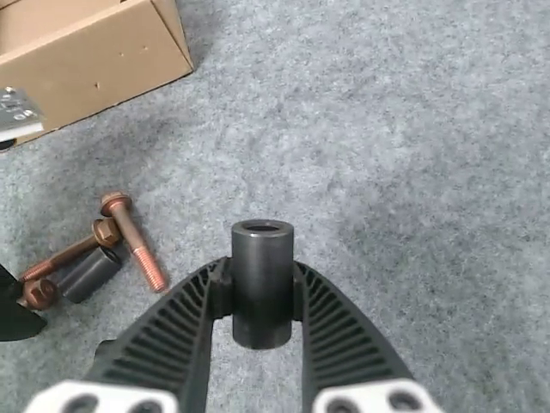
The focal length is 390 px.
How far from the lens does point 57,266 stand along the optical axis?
250 millimetres

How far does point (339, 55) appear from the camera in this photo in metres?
0.276

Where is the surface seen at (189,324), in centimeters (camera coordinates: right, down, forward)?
(-2.4, 3.0, 9.8)

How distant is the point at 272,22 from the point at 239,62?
4.3cm

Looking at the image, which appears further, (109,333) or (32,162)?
(32,162)

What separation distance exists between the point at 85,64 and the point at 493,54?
0.884 feet

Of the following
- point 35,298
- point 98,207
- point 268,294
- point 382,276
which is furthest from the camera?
point 98,207

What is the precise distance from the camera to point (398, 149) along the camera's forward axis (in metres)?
0.239

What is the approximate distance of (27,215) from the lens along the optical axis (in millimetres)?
279

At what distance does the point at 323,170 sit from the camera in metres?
0.244

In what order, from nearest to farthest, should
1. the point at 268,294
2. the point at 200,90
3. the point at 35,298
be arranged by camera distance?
the point at 268,294
the point at 35,298
the point at 200,90

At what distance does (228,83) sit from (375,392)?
0.837ft

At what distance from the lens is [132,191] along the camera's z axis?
0.268 metres

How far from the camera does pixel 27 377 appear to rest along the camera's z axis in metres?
0.232

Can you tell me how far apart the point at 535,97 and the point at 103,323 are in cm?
29.4

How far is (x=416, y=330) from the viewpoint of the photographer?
19.9 centimetres

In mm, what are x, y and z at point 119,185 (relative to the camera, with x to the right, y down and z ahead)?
(-114, -15, 272)

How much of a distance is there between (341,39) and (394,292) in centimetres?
18.3

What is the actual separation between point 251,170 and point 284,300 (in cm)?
14.4

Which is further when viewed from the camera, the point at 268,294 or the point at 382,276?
the point at 382,276

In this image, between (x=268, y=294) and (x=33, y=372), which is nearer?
(x=268, y=294)

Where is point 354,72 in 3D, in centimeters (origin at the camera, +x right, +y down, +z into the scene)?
(4.9, -9.2, 26.8)

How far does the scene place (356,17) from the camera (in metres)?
0.287
